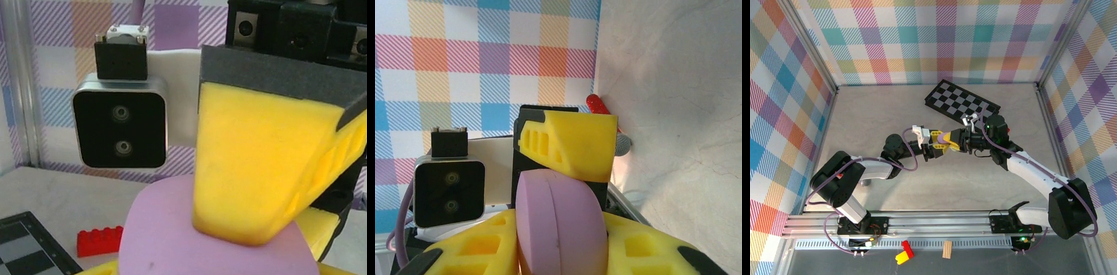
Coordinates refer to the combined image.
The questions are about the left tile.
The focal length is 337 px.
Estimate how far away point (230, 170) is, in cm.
7.2
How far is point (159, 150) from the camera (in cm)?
15.7
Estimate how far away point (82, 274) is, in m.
0.08
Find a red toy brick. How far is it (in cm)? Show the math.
Location: (101, 240)
Opposite edges: (98, 229), (102, 254)
Size in pixels = sqrt((102 - 98)^2 + (254 - 229)^2) = 25 px
True size: about 3.4 cm
Depth = focal length * true size / size in pixels = 337 * 3.4 / 25 = 45.8 cm
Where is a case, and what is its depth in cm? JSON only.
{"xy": [216, 274], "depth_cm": 6.3}
